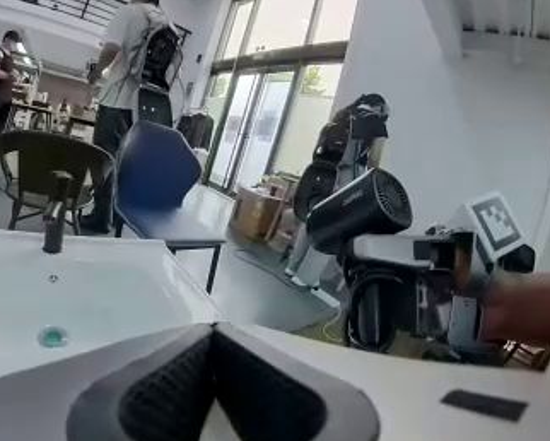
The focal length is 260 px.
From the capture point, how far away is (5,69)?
178.7 centimetres

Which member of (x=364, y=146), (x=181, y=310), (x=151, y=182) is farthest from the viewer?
(x=364, y=146)

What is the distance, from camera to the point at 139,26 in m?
1.099

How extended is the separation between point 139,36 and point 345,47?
2985mm

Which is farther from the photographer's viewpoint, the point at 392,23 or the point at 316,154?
the point at 392,23

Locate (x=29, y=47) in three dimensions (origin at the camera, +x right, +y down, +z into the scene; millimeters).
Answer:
(-5062, -3731, 3139)

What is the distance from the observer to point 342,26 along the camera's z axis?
3.261m

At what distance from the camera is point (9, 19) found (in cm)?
237.9

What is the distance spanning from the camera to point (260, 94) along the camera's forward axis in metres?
4.251

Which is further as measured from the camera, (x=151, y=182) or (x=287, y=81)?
(x=287, y=81)

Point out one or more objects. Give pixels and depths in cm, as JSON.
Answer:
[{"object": "dryer", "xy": [361, 211], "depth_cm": 27.6}]

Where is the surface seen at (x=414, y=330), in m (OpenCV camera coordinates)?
(0.148, 0.115, 0.262)

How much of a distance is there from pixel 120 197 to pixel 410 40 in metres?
3.172

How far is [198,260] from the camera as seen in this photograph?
180.1 cm

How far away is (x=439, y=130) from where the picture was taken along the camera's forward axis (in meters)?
2.305

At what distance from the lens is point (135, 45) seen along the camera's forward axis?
1.129 m

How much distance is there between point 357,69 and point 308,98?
3.306ft

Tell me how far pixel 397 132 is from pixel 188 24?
562.1 centimetres
